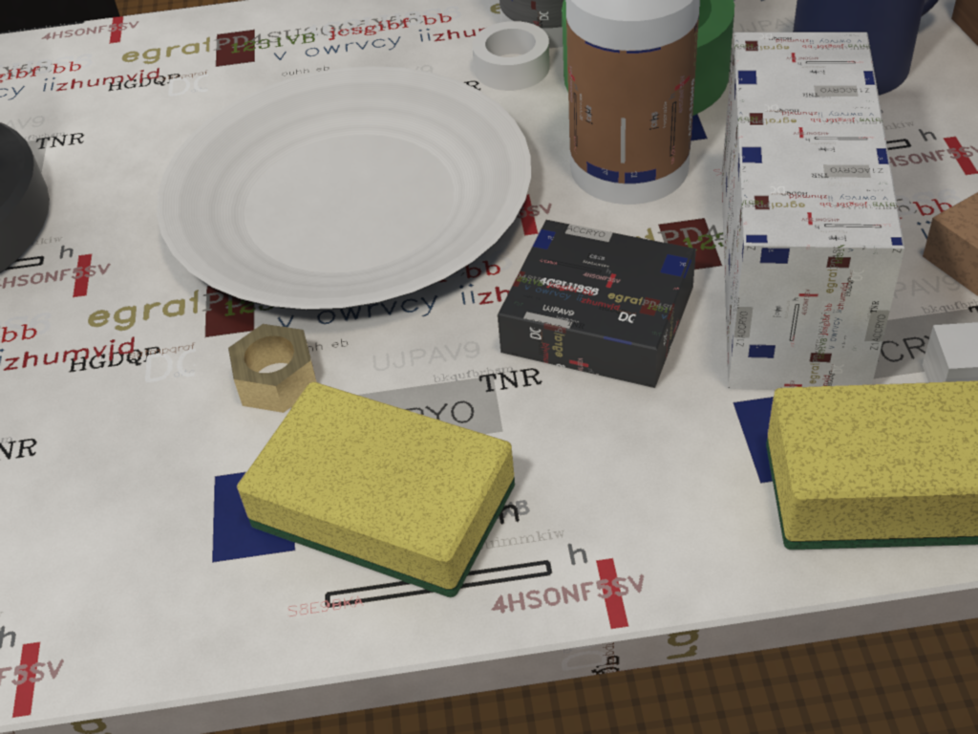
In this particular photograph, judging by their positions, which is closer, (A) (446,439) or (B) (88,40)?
(A) (446,439)

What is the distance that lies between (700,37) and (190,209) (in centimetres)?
31.0

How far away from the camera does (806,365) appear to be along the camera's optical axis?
1.930ft

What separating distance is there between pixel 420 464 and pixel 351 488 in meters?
0.032

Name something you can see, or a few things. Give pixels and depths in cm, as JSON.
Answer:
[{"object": "box", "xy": [806, 212], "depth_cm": 54.7}, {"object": "plate", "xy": [344, 187], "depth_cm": 72.4}]

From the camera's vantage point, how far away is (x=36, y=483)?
597mm

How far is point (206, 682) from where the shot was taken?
20.44 inches

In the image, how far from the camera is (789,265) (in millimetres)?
542

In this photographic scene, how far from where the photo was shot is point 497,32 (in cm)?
79.6

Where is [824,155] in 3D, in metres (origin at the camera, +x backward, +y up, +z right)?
(-0.572, 0.097, 0.154)

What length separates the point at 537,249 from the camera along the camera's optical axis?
64.0cm

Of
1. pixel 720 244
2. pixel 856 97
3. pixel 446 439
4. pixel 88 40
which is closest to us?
pixel 446 439

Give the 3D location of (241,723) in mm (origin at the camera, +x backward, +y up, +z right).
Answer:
(-533, -153, -106)

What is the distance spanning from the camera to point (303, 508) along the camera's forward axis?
53.8 cm

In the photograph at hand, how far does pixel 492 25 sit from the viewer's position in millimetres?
800

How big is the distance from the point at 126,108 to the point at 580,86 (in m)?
0.313

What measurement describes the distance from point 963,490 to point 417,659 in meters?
0.235

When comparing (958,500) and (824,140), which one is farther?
(824,140)
